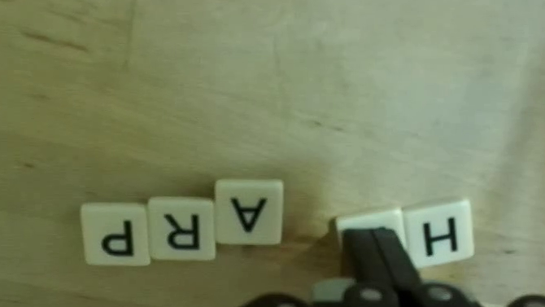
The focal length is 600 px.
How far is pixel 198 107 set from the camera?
16.0cm

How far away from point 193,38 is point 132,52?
16 millimetres

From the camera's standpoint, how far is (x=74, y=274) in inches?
6.91

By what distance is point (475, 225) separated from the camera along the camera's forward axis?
17.4 centimetres

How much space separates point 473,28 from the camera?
155 millimetres

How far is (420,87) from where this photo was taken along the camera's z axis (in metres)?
0.160

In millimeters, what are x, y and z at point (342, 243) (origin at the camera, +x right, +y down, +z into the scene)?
(20, 25, 165)

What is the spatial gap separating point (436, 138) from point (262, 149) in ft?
0.156

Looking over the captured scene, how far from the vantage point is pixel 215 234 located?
16.8 centimetres

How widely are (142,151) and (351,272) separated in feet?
0.213

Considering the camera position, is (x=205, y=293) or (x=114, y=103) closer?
(x=114, y=103)

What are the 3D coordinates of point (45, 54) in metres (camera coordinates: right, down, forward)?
(-0.058, -0.025, 0.154)

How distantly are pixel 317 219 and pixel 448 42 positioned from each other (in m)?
0.059

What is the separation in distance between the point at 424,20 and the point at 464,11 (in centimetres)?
1.0

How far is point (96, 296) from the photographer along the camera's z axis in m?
0.178

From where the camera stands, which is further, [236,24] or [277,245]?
[277,245]

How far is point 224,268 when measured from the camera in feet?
0.578

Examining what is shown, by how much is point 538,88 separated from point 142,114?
0.105m

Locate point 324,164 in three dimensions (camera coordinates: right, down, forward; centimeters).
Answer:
(1.4, 0.3, 16.6)

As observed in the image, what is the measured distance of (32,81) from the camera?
0.156 meters
